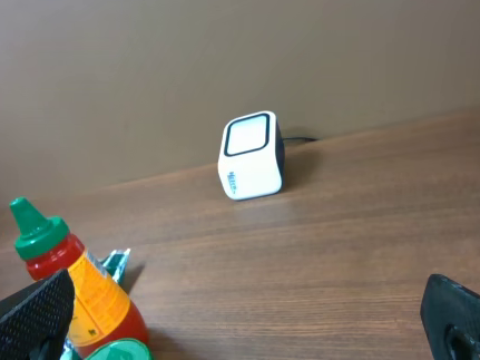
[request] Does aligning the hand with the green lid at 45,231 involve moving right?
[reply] no
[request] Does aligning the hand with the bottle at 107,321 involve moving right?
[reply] no
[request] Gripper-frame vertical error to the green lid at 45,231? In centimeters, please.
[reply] Go 10.0 centimeters down.
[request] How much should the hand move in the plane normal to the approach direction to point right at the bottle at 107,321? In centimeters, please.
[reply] It's 12.2 centimeters left and 18.5 centimeters down.
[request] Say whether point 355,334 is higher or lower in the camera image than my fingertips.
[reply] In the camera image, point 355,334 appears lower than the fingertips.
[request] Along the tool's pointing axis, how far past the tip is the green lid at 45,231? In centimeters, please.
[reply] The green lid at 45,231 is 16.2 centimeters ahead.
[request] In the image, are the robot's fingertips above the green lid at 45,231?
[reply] No.
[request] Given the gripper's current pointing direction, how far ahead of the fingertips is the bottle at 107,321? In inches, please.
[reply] 5.9 inches or so.
